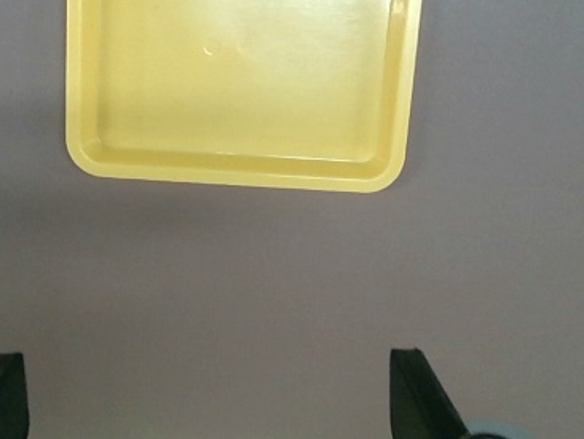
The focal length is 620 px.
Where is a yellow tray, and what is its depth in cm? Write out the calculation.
Position in the image: (243, 34)
Opposite edges: (67, 34), (416, 56)
Apparent size = √((416 − 67)² + (56 − 34)²) = 350 px
Actual size ≈ 33.2 cm
Distance = focal length × actual size / apparent size = 620 × 33.2 / 350 = 58.8 cm
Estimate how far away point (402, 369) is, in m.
0.140
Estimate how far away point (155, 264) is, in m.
0.652
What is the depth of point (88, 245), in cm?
65.0
